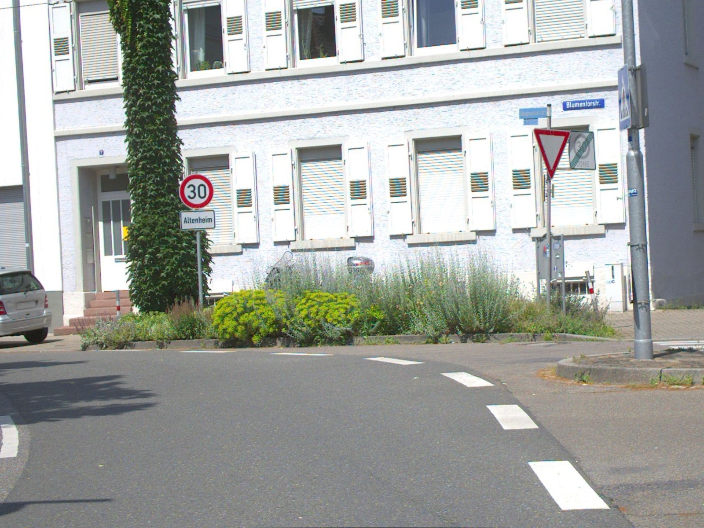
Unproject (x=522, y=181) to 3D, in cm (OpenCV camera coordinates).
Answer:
(330, -158, 2908)

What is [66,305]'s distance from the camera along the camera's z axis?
3320 cm

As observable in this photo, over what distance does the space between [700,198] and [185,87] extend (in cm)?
1119

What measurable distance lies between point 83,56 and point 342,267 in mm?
11092

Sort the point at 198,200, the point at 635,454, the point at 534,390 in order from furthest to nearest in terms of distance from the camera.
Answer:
the point at 198,200, the point at 534,390, the point at 635,454

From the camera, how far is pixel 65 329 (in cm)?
3325

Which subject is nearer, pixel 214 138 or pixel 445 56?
pixel 445 56

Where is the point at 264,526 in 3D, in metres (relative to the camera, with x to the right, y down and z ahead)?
(-0.44, 1.32, 7.66)

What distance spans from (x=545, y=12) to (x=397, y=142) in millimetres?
3882

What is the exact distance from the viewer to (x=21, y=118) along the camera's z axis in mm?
33667

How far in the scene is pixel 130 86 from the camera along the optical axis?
32.8 metres

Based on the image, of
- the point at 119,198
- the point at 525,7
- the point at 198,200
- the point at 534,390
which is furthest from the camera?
the point at 119,198

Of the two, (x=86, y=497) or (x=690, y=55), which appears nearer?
(x=86, y=497)

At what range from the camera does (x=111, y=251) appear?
110 ft

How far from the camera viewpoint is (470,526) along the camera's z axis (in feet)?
24.4

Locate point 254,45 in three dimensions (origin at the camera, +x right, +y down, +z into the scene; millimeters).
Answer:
(-2013, -4513, 31303)

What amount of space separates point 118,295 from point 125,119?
3835mm

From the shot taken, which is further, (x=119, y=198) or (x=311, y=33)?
(x=119, y=198)

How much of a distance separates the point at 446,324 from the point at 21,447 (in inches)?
460

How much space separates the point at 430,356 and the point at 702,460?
961cm

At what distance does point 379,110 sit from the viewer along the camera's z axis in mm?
30270

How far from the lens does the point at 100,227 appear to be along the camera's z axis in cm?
3326

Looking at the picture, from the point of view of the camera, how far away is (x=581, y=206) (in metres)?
28.9
